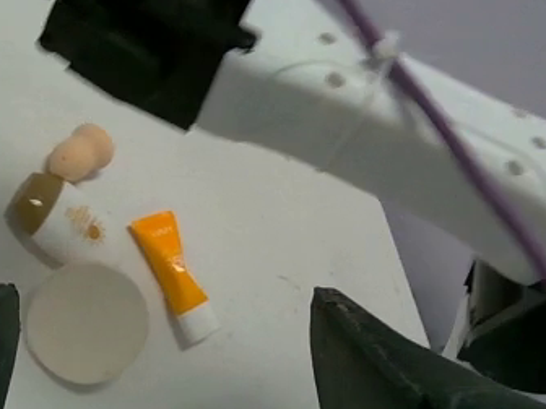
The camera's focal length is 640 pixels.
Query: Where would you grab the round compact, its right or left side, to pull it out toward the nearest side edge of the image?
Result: left
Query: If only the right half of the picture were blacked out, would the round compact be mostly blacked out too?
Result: no
